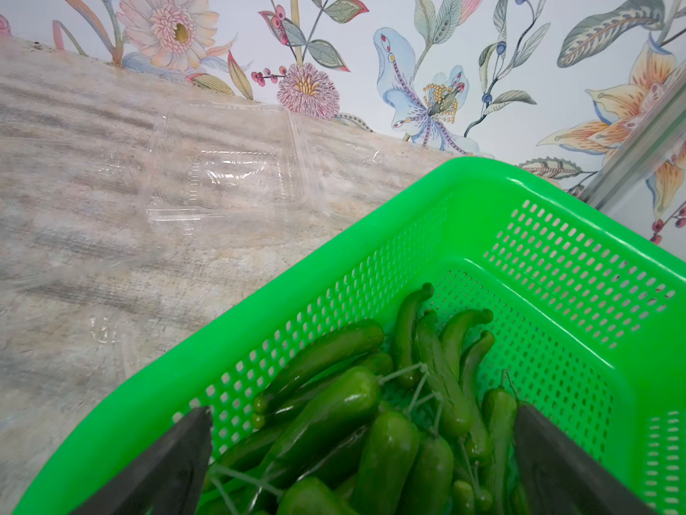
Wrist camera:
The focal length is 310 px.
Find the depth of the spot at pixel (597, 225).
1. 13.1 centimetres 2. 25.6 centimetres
2
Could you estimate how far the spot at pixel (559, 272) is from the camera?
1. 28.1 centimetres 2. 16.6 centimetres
1
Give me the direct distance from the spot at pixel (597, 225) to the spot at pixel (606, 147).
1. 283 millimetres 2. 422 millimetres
1
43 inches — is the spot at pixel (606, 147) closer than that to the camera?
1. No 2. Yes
2
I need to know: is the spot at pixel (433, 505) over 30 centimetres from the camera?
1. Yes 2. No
2
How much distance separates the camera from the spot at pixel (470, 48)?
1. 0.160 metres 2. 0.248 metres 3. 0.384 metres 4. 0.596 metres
3
